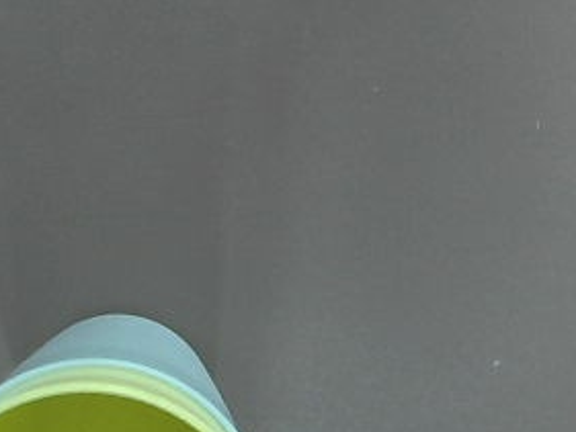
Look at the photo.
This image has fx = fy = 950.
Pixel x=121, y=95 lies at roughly 283 millimeters from the camera.
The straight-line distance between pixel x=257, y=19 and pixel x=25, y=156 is 82 millimeters.
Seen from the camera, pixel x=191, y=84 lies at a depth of 285 millimeters.
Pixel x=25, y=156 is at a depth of 282 millimeters.
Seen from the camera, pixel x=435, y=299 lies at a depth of 303 millimeters.
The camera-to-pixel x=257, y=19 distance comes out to 284 millimeters.
